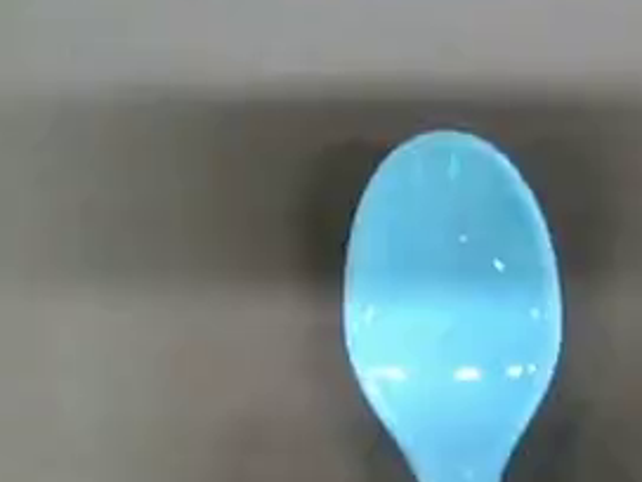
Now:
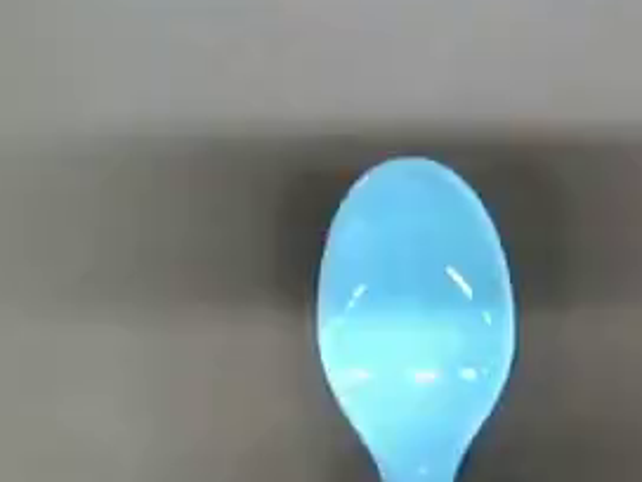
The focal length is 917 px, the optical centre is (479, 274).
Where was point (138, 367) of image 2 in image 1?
[119, 356]
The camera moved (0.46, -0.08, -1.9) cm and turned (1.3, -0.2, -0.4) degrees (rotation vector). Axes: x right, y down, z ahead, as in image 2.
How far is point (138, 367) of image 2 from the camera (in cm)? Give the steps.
In image 1: (119, 356)
Lens distortion: small
With the camera's turn undone = (119, 356) rotated by (-1.3, 0.2, 0.4) degrees = (121, 374)
Parallax in x = 121 − 138 = -17 px
Pixels from centre = 121 − 479 = -358 px
Depth = (focal length × move right − pixels from centre × move ahead) / parallax = (917 × 0.46 − (-358) × (-1.9)) / (-17) = (421.82 − 680.2) / (-17) = -258.38 / (-17) = 15.2 cm
